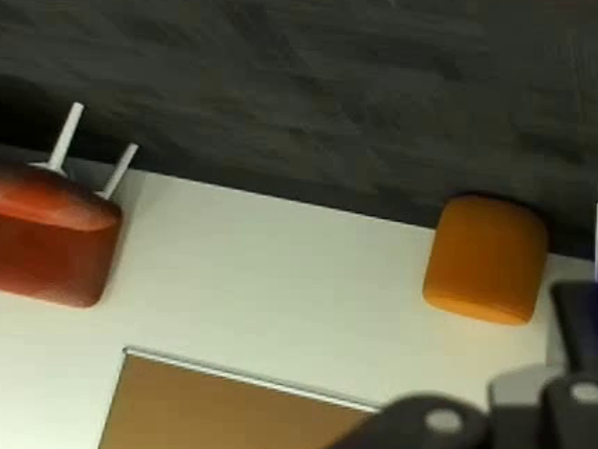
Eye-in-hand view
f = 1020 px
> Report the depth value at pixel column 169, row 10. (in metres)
~3.5 meters
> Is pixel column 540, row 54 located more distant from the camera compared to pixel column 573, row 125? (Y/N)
N
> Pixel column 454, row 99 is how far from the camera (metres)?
~3.5 meters
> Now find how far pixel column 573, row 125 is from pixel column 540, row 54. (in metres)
~0.6 meters
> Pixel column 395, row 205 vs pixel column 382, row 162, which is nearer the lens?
Pixel column 382, row 162
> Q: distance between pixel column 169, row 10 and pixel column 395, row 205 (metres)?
~2.4 meters
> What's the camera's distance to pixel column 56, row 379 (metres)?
~6.3 meters
